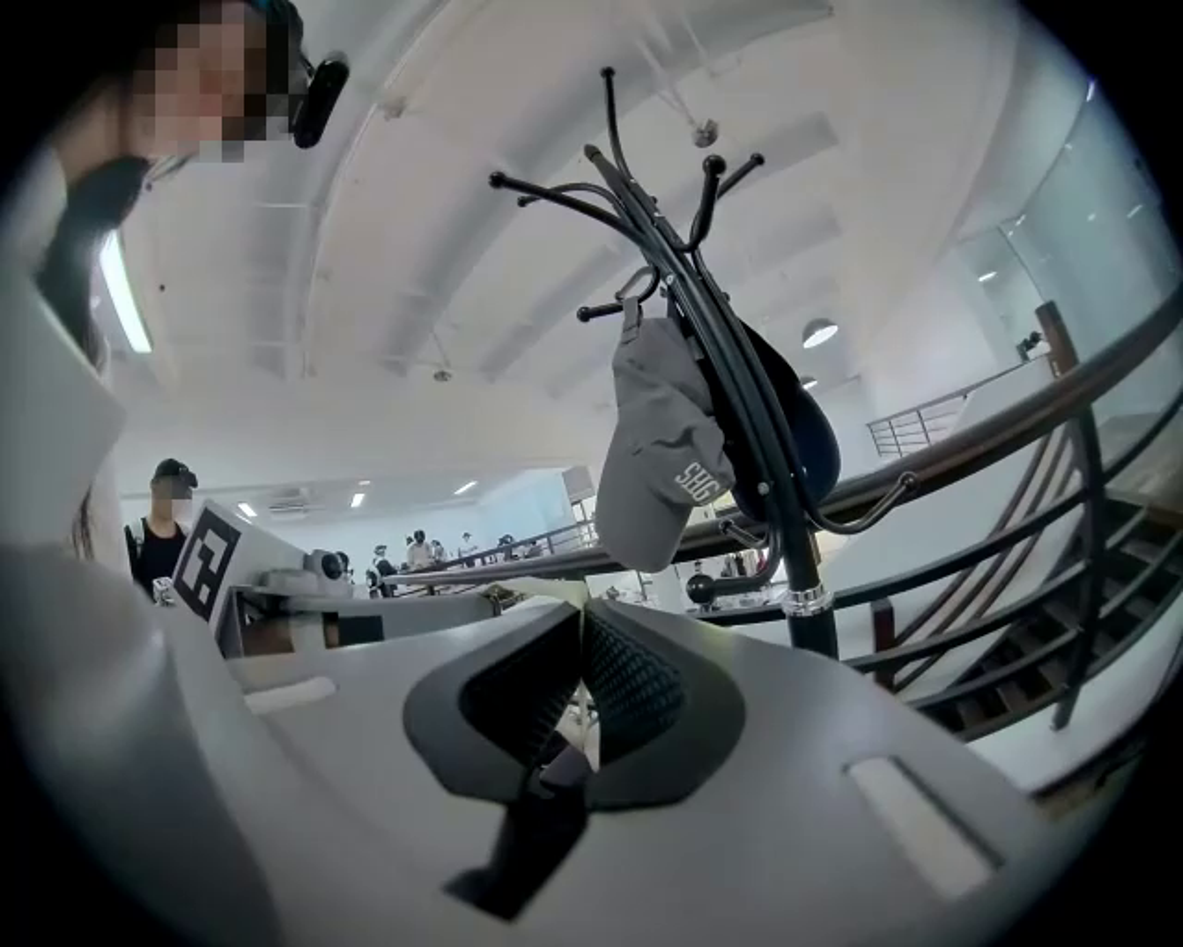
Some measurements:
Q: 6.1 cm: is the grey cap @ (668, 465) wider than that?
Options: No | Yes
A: Yes
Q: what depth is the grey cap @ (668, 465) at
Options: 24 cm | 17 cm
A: 24 cm
